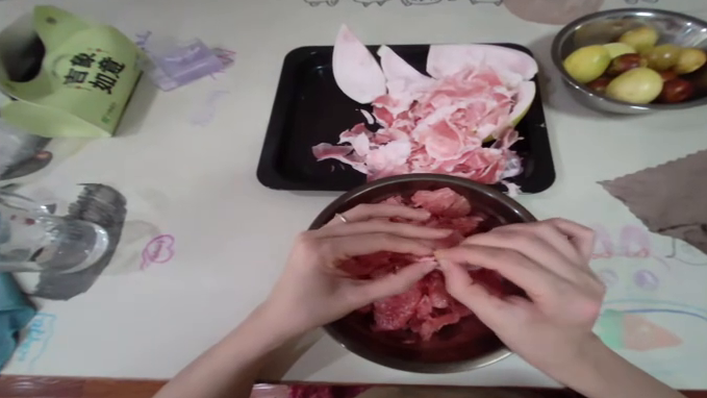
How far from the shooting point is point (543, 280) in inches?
6.54

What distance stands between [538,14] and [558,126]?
0.264 meters

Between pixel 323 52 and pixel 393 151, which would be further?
pixel 323 52

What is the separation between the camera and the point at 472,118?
349 mm

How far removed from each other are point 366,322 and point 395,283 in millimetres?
107

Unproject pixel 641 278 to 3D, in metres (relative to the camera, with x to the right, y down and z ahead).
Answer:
(0.289, 0.106, 0.307)

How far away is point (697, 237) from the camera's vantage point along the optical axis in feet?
1.022

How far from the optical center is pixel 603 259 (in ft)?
1.048

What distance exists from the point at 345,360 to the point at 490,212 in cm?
23.6

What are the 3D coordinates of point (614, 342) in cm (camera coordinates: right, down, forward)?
(24.2, 17.7, 28.3)

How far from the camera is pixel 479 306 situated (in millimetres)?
198

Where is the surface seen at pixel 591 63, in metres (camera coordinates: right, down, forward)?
(0.270, -0.203, 0.364)

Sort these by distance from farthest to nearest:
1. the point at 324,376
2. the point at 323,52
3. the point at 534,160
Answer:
the point at 323,52 → the point at 534,160 → the point at 324,376

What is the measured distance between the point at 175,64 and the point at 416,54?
35.2 cm

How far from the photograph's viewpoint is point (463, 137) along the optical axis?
34.6 centimetres

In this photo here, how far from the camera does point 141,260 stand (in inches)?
15.52

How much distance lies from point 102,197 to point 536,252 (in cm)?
50.4

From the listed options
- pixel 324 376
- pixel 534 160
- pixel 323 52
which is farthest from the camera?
pixel 323 52

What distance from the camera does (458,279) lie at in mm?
199

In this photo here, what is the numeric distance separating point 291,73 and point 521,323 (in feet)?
1.491

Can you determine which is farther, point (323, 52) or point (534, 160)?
point (323, 52)

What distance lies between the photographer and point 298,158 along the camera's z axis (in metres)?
0.422
